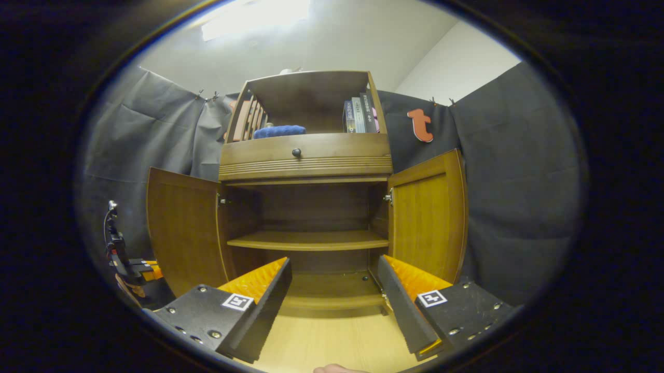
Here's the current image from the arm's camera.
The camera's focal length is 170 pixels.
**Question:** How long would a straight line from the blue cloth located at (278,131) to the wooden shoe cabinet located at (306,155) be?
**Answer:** 14.7 centimetres

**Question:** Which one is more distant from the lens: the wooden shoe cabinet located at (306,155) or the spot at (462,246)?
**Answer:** The wooden shoe cabinet located at (306,155)

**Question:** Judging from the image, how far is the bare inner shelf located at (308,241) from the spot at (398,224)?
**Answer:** 29.3 centimetres

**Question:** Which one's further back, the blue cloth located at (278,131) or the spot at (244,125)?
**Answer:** The spot at (244,125)

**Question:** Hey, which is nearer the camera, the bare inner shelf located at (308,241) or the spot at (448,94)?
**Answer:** The bare inner shelf located at (308,241)

